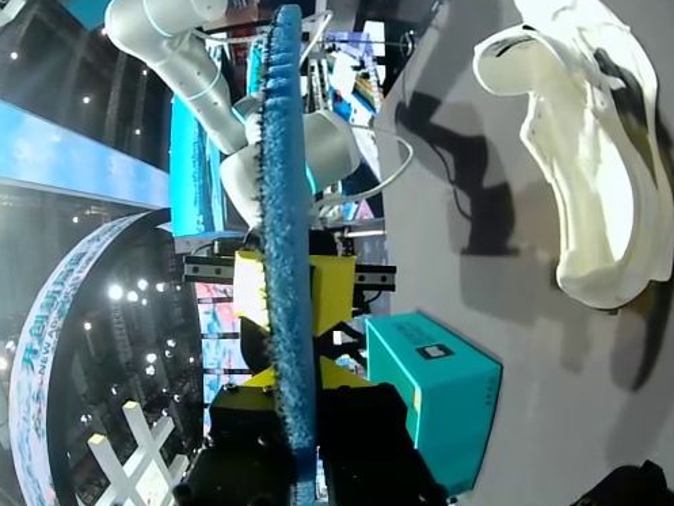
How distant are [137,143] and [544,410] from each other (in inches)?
244.64

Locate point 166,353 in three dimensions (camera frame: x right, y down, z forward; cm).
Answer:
(-366.9, 218.3, 514.4)

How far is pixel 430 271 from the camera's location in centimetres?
62.5

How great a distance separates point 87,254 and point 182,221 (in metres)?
2.944

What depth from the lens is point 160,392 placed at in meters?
4.770

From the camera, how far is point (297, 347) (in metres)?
0.062

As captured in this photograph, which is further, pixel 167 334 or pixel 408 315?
pixel 167 334

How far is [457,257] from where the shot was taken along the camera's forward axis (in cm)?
49.6

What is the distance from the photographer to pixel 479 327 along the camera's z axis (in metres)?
0.427

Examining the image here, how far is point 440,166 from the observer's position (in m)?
0.522

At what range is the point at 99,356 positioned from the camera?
3.426 meters

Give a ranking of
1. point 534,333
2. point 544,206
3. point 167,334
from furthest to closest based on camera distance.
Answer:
point 167,334 → point 534,333 → point 544,206

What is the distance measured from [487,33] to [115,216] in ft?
19.809

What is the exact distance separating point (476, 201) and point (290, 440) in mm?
445

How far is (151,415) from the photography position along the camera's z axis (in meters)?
4.287

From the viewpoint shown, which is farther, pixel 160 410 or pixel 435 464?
pixel 160 410

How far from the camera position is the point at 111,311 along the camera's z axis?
388.3 cm

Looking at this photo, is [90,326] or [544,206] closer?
[544,206]

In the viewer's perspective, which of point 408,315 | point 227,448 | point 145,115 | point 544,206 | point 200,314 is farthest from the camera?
point 200,314

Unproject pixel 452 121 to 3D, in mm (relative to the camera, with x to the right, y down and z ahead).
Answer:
(207, -232, 442)

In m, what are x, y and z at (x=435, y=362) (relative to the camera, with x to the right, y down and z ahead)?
(0.157, 0.172, 0.410)

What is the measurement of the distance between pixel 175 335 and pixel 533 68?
692.0cm

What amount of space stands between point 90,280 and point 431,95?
207.72 inches
